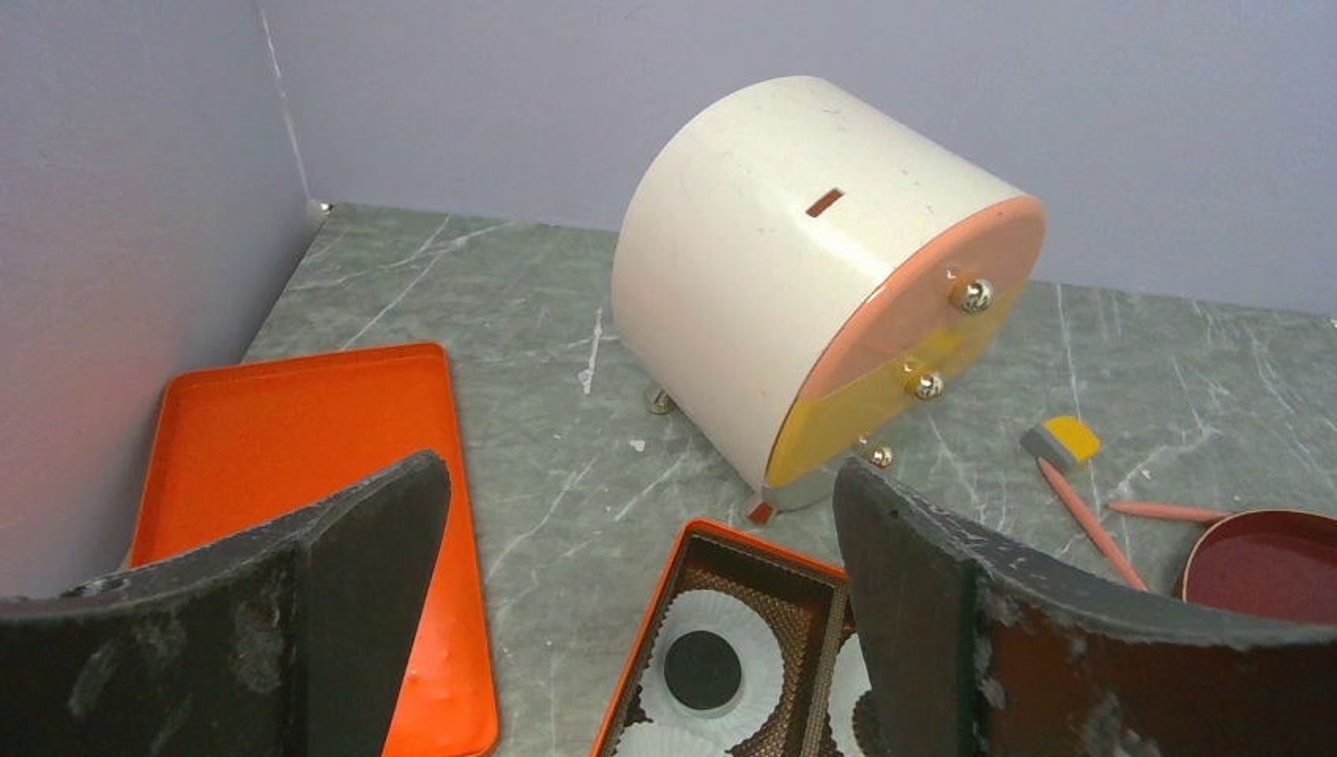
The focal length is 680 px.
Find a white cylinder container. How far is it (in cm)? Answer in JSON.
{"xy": [814, 229], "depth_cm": 35.2}
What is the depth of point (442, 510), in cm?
14.6
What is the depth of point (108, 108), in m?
0.421
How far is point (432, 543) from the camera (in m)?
0.140
